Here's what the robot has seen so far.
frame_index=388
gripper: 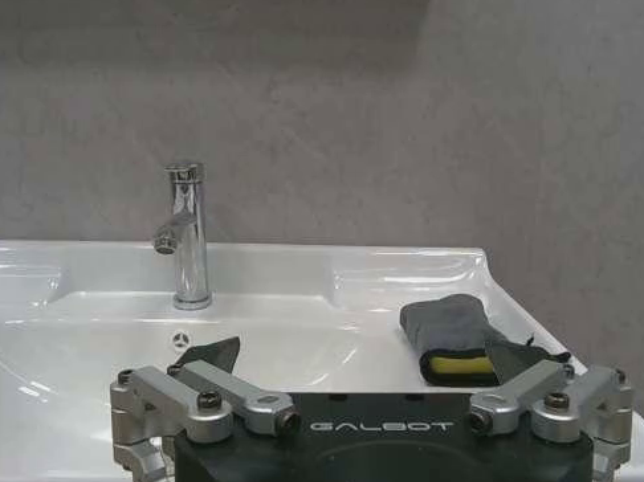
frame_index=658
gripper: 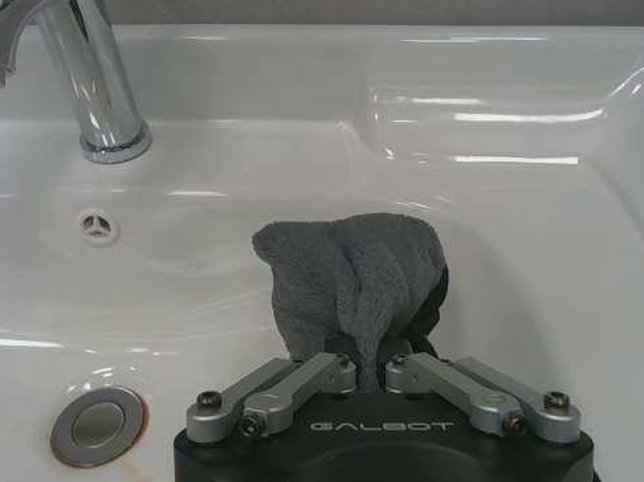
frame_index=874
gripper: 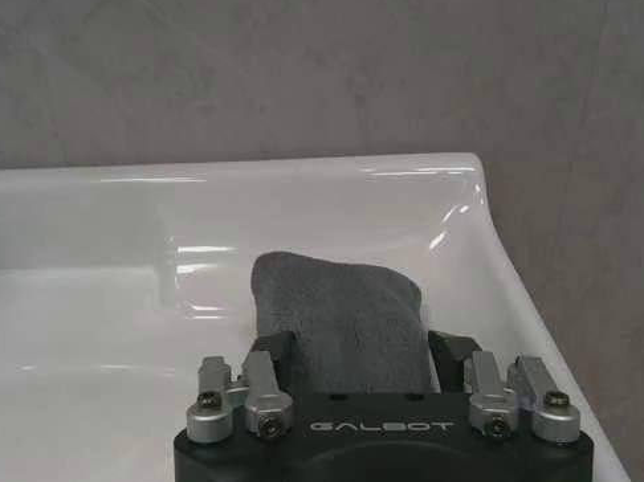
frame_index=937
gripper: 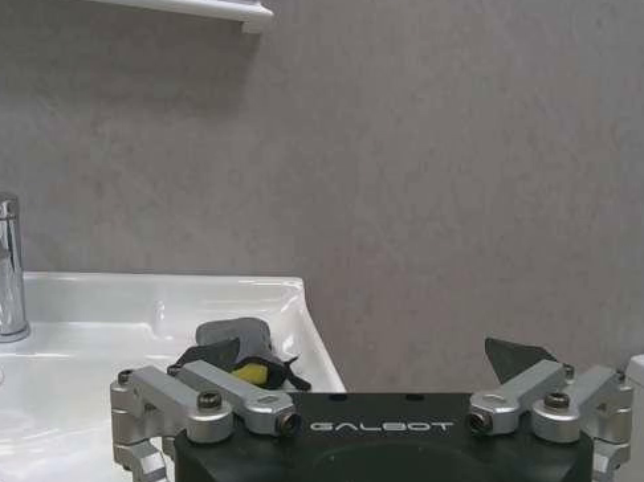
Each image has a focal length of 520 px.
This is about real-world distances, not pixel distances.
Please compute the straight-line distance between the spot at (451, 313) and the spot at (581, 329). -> 11.1 in.
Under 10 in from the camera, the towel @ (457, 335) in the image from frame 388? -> No.
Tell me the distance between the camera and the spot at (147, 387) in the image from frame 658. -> 14.9 in.
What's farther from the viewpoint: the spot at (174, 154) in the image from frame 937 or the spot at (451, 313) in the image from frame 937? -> The spot at (451, 313) in the image from frame 937.
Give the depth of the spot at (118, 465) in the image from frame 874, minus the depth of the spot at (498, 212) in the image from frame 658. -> -1.8 in.
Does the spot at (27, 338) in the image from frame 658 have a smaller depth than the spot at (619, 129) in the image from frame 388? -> Yes.
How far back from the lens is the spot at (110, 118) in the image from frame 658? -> 14.3 in.
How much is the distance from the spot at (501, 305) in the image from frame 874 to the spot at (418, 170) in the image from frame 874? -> 4.5 in.
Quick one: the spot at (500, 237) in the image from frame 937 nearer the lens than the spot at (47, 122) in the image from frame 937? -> No.
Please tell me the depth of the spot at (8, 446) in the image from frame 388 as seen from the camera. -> 21.9 in.
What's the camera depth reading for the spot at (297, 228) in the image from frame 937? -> 32.6 in.
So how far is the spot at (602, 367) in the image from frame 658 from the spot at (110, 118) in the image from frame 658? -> 13.3 in.
